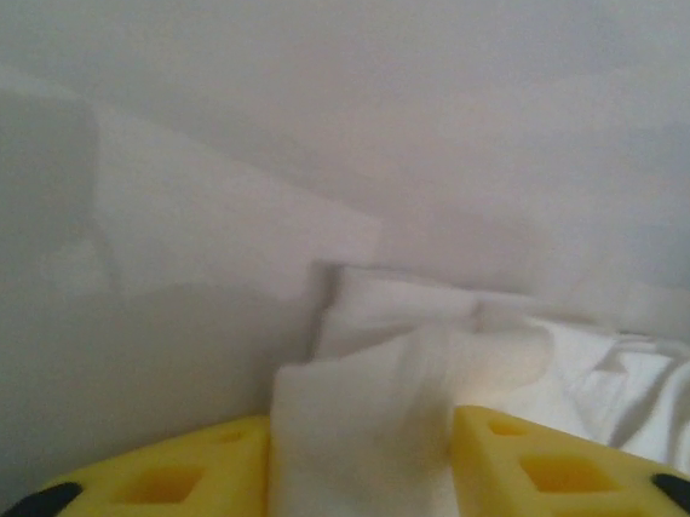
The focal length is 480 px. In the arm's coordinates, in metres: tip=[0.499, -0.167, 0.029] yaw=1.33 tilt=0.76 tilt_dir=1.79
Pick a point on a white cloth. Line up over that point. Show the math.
White cloth: at (409, 349)
Spot straight below the gripper: (365, 429)
Offset right in the image ≈ 0.009 m
Offset up in the image ≈ 0.015 m
Image right, in the arm's axes = (cos(yaw), sin(yaw)) = (cos(1.33), sin(1.33)) = (0.238, 0.971)
Image up, in the arm's axes = (-sin(yaw), cos(yaw)) = (-0.971, 0.238)
Move = offset right × image right + offset up × image up = 0.009 × (0.238, 0.971) + 0.015 × (-0.971, 0.238) = (-0.012, 0.012) m
New position = tip + move = (0.499, -0.167) + (-0.012, 0.012) = (0.487, -0.155) m
Length of the move = √((-0.012)² + 0.012²) = 0.017 m
Lined up already (within 0.02 m)? 0.017 < 0.02, so yes
